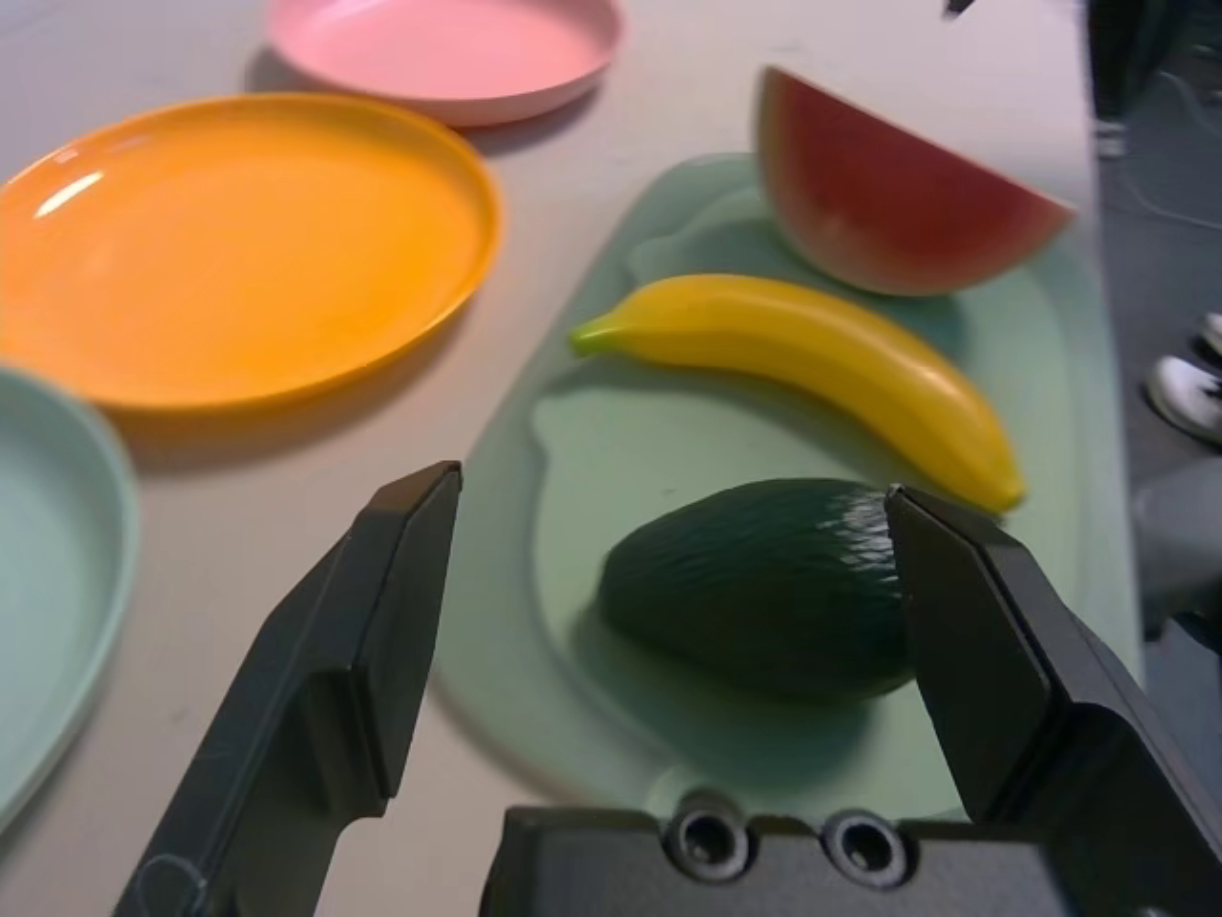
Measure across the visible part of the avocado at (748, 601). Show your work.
Physical size ≈ 5.0 cm
Endpoints: (733, 488), (762, 694)
Size in the image = √((762 - 733)² + (694 - 488)²) = 208 px
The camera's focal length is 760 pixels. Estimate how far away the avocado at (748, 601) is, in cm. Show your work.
Distance from the camera = focal length × physical size / size in the image = 760 × 5.0 / 208 = 18.3 cm
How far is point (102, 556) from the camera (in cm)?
21.6
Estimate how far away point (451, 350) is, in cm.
29.3
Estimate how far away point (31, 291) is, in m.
0.281
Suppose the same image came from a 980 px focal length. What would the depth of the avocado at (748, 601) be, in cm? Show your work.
Distance from the camera = focal length × physical size / size in the image = 980 × 5.0 / 208 = 23.6 cm
